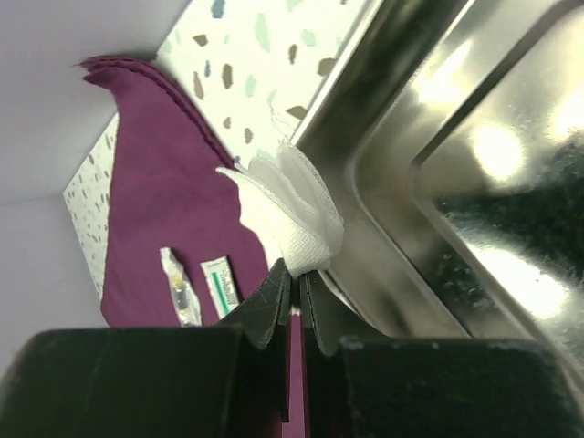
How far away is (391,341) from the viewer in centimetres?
3.3

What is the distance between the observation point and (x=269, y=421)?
0.066m

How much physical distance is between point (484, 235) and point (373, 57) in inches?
3.35

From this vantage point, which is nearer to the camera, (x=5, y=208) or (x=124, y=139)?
(x=124, y=139)

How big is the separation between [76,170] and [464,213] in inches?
24.57

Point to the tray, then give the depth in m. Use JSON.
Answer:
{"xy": [474, 137], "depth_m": 0.138}

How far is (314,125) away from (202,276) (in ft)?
0.714

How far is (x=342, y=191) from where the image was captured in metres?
0.184

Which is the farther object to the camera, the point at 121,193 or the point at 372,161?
the point at 121,193

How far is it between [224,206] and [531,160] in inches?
7.83

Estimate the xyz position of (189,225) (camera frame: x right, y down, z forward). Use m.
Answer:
(-0.098, 0.001, 0.321)

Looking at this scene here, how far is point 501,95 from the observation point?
12.8cm

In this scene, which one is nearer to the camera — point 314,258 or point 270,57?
point 314,258

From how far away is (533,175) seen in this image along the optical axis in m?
0.127

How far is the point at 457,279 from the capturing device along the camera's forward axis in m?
0.157

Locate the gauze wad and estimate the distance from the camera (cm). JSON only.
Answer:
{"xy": [292, 214], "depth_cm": 11.9}

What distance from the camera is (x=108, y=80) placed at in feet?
0.994

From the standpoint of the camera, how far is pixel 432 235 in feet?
0.526

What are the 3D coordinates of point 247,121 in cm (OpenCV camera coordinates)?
(-3.3, -6.7, 23.3)
